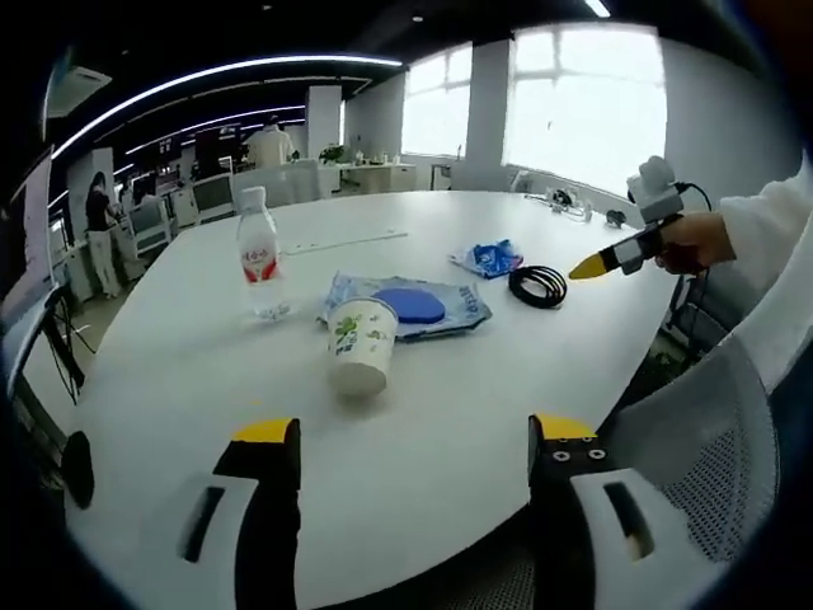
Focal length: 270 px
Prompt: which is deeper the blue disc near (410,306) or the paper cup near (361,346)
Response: the blue disc

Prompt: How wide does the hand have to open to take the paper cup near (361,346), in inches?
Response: 2.3 inches

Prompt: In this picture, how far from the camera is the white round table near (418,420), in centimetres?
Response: 22.2 centimetres

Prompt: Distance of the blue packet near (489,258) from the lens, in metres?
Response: 0.504 metres

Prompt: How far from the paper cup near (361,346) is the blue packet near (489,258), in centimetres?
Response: 36.2 centimetres

